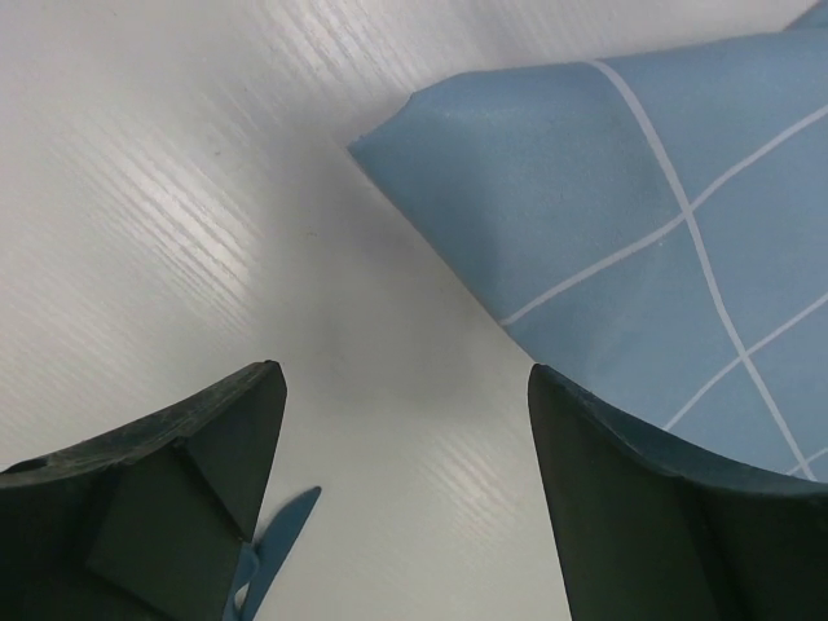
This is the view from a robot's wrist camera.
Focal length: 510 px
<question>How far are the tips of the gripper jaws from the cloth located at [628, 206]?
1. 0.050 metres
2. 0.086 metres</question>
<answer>2</answer>
